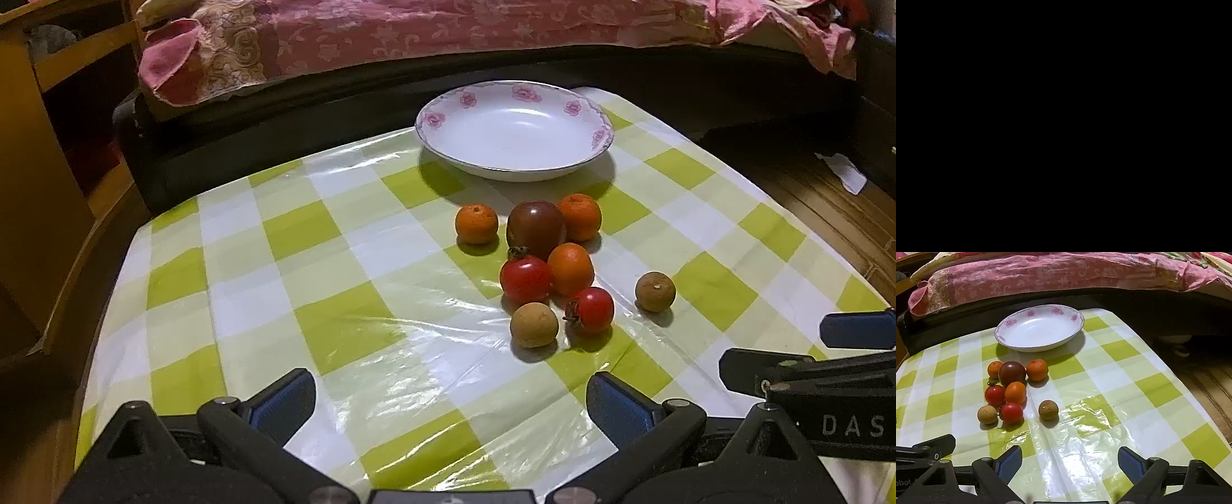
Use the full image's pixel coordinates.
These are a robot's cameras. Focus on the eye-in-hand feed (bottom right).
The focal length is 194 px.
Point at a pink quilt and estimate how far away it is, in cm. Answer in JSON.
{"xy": [1057, 271], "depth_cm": 37.9}
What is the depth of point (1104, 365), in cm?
31.3
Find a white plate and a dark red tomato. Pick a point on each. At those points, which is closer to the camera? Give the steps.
White plate: pixel (1008, 323), depth: about 38.7 cm
Dark red tomato: pixel (1012, 373), depth: about 26.7 cm
Comparison: 26.7 < 38.7
Closer to the camera: dark red tomato
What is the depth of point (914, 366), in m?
0.337
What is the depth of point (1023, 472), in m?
0.197
